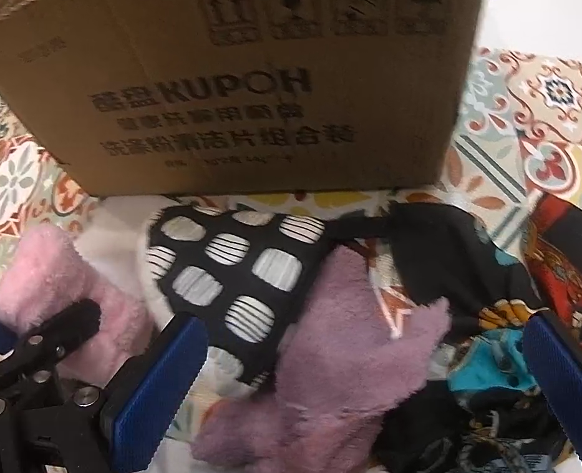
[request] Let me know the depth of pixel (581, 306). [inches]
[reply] 5.9 in
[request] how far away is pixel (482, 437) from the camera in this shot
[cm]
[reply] 10.7 cm
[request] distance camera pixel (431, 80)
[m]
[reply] 0.130 m
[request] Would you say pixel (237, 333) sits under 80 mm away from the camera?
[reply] no
